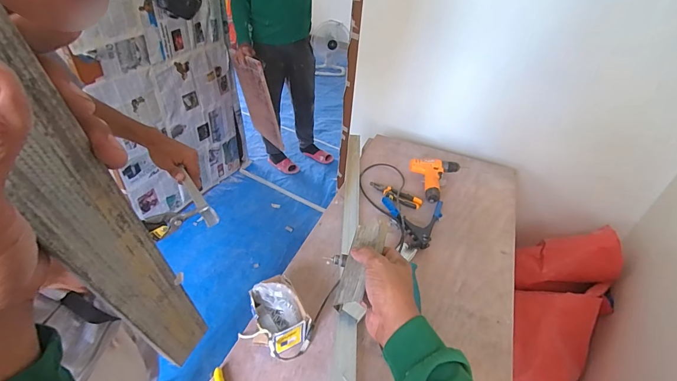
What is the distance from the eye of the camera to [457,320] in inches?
34.97

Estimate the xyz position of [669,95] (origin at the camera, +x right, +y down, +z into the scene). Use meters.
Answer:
(1.107, -0.317, 1.170)

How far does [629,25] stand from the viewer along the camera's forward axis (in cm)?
119.0

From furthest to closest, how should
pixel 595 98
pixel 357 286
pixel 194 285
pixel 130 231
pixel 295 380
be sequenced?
pixel 194 285 → pixel 595 98 → pixel 295 380 → pixel 357 286 → pixel 130 231

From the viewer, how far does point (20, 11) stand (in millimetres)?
312

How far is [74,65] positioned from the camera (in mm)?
1242

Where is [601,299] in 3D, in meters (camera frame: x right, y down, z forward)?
(0.967, 0.401, 1.289)

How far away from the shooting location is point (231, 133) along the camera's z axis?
2187mm

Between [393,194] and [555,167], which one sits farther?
[555,167]

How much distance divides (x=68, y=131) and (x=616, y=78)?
1.632 metres

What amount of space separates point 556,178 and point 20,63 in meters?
1.777

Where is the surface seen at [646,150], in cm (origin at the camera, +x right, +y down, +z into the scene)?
(112.6, -14.6, 128.0)

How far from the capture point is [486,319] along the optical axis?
2.942 feet

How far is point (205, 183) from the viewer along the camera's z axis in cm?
215.7

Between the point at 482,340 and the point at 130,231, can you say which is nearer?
the point at 130,231

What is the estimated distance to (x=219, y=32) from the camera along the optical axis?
1.798 metres

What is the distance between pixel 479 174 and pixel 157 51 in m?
1.450

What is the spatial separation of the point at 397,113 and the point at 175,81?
3.550 ft

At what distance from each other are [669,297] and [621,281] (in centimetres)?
29.8

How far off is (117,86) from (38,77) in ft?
5.036

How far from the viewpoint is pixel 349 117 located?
1.771 meters

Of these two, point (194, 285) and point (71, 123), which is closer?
point (71, 123)

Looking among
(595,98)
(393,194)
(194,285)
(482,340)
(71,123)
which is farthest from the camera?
(194,285)
